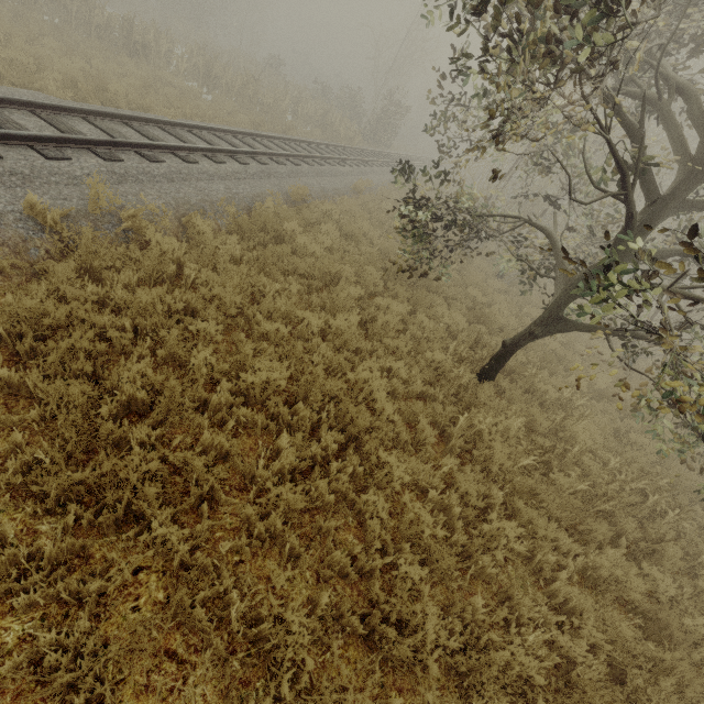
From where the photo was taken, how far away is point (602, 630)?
4.13 metres

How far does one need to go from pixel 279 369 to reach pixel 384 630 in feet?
10.3

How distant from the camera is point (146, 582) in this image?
9.86 feet

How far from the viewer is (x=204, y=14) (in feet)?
111

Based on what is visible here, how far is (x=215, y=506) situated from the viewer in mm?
3684

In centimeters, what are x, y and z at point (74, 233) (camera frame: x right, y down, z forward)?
(-390, -166, 494)

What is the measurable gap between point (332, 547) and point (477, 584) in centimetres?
202

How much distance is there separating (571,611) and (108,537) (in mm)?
5283

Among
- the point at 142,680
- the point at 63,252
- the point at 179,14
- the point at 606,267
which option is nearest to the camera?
the point at 142,680

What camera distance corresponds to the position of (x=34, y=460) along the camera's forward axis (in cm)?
318

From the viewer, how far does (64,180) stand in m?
5.98

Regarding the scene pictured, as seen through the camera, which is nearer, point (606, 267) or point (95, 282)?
point (606, 267)

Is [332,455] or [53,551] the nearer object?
[53,551]

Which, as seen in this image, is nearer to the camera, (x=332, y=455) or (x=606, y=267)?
(x=606, y=267)

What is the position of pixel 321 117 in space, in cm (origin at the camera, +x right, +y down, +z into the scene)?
(-198, -1539, 2306)

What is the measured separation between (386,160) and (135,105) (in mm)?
15116

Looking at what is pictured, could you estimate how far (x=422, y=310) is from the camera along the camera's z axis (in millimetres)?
9016

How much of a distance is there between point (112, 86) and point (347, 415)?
1249 centimetres

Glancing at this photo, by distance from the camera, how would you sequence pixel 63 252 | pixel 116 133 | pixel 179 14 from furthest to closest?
pixel 179 14, pixel 116 133, pixel 63 252

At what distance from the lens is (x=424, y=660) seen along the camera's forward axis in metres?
3.04

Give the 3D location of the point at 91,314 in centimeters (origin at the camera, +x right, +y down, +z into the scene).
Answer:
(-314, -46, 425)

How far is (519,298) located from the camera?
13102mm

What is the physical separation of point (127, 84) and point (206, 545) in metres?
16.0
